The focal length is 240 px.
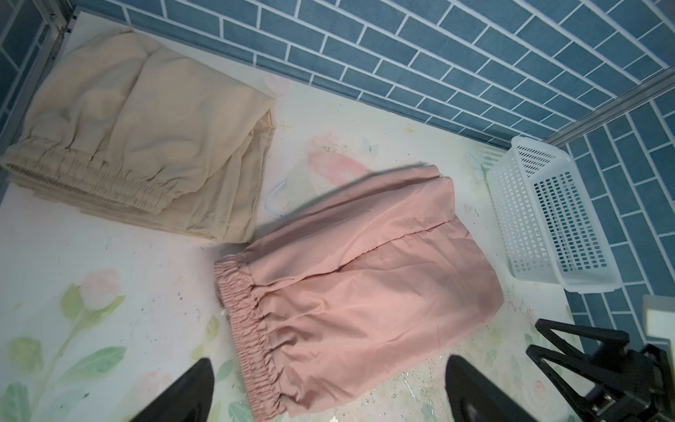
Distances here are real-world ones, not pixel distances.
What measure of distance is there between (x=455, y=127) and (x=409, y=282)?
502mm

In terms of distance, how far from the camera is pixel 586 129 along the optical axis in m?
0.67

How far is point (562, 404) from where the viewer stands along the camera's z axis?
1.770ft

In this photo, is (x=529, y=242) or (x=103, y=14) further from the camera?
(x=529, y=242)

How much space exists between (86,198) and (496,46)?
28.90 inches

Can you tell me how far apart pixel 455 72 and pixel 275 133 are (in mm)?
428

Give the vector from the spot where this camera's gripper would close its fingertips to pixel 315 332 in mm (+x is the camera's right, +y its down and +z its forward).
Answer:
(-18, 85, 242)

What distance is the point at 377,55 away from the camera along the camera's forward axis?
19.11 inches

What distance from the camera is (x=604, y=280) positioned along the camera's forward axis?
560 mm

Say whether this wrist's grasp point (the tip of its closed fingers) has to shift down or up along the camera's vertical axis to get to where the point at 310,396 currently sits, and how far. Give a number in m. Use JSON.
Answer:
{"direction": "down", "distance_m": 0.167}

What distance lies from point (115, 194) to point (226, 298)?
7.02 inches

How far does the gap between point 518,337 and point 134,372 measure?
0.73 metres

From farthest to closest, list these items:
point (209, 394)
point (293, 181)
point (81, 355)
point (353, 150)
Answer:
point (353, 150) > point (293, 181) > point (81, 355) > point (209, 394)

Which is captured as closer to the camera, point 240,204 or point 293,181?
point 240,204

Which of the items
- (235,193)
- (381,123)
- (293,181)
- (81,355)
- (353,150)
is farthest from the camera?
(381,123)

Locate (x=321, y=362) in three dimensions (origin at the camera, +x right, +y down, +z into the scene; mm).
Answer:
(-11, 182, 349)

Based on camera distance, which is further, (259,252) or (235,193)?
(235,193)

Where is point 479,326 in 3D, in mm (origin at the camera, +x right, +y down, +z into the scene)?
(313, 189, 493)

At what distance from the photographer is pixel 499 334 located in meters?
0.53

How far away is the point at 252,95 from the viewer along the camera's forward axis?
0.40m

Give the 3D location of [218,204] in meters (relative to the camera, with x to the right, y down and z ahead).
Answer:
(-0.170, -0.035, 0.364)

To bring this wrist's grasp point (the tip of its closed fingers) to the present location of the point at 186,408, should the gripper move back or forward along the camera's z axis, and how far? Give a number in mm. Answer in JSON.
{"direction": "back", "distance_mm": 21}

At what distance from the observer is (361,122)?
1.792 feet

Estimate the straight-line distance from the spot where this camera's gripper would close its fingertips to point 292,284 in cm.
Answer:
24.6

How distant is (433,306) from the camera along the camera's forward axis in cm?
45.2

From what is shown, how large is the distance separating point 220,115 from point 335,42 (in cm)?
26.6

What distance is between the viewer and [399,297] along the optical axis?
0.41 metres
